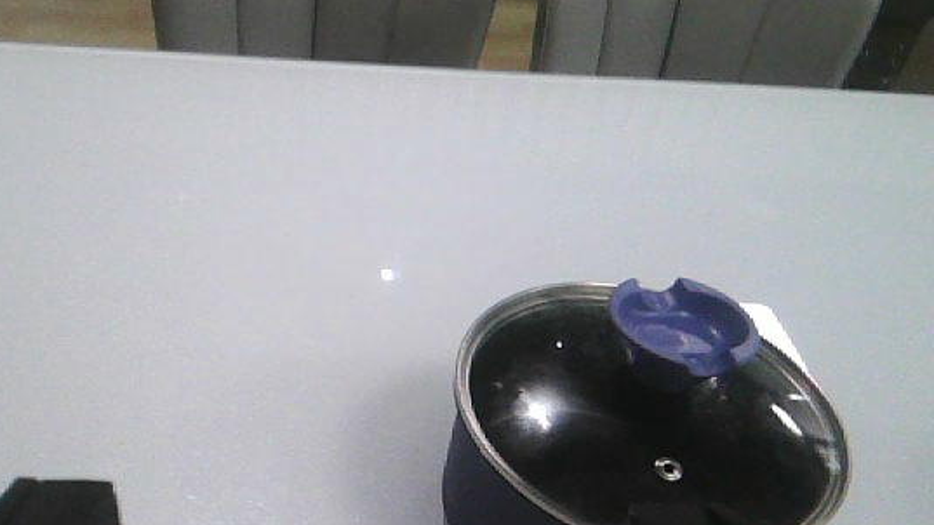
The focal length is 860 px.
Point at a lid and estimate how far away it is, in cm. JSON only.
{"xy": [684, 445], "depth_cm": 35.3}
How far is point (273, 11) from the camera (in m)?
1.213
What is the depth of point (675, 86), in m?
0.883
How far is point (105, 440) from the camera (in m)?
0.455
